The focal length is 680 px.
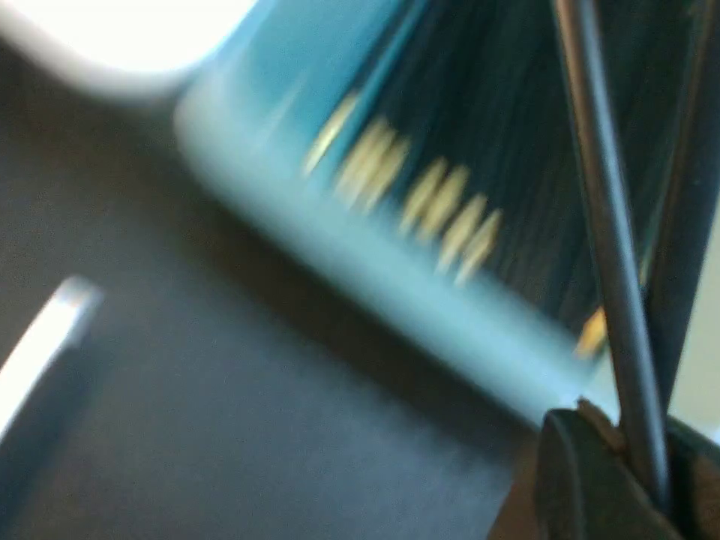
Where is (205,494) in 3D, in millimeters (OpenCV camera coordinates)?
(-63, 92, 277)

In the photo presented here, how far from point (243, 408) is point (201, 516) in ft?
0.15

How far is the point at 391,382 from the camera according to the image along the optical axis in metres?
0.30

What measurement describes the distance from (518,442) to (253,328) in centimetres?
12.8

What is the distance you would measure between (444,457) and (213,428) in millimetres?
100

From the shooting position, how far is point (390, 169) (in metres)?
0.30

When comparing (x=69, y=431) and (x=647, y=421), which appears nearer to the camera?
(x=647, y=421)

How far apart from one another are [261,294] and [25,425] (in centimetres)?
10.7

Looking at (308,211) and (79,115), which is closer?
(308,211)

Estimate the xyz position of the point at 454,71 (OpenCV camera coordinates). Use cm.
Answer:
(4.3, -9.0, 31.3)

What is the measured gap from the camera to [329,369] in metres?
0.30

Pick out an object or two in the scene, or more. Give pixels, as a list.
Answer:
- held chopstick (604, 224)

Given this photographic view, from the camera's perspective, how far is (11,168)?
0.954 feet

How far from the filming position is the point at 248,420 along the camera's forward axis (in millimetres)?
286

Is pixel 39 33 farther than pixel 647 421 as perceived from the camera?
Yes

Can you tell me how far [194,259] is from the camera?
0.30m

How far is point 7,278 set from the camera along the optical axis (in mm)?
282

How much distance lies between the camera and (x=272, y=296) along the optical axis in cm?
29.9
